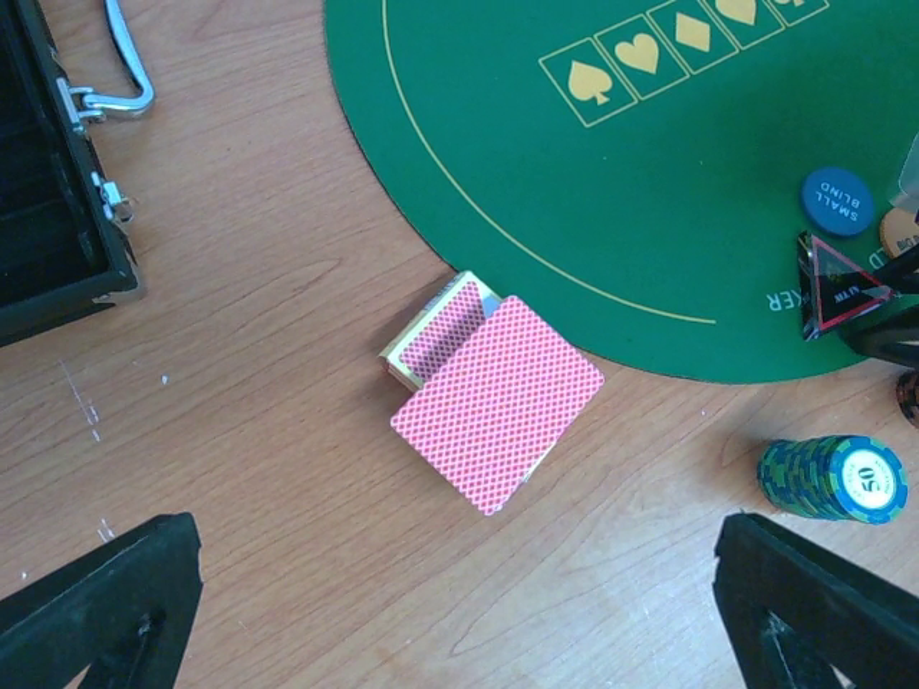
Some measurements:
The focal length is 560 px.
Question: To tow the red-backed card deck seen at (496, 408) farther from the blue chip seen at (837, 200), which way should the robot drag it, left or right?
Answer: left

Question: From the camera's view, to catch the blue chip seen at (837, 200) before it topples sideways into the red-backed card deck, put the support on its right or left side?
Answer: left

